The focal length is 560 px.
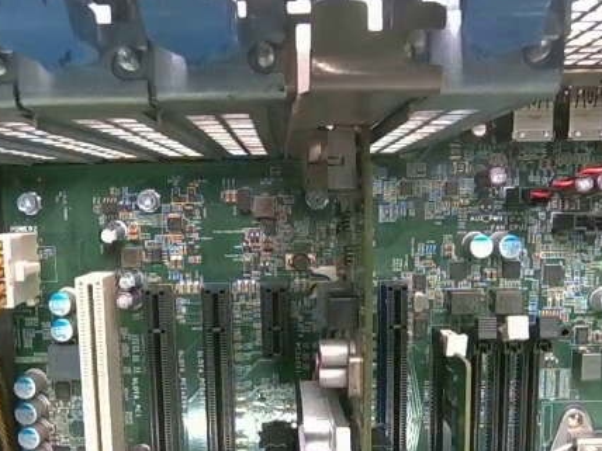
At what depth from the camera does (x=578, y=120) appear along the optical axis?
0.179 metres

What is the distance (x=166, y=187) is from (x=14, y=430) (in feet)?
0.336

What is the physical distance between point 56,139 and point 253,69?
0.206 feet

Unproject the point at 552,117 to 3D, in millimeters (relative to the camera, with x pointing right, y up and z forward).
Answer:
(80, 34, 179)

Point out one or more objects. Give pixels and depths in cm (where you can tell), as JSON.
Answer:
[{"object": "gpu", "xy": [331, 381]}, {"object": "green motherboard", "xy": [251, 270], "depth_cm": 19.5}]

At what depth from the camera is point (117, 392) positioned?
0.191 m

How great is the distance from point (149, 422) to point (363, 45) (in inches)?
6.37

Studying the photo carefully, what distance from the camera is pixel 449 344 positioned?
0.177 meters

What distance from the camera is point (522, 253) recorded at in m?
0.196

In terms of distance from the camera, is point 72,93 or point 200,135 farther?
point 200,135

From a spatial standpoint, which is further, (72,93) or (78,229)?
(78,229)

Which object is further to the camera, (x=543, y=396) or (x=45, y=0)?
(x=543, y=396)

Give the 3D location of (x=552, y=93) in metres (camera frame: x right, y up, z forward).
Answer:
(0.039, 0.021, 0.088)

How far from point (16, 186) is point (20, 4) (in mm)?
139

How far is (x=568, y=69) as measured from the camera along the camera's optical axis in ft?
0.521

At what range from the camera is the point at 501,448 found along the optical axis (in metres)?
0.196

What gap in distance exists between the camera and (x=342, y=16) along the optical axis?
0.272ft

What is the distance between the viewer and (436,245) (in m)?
0.195
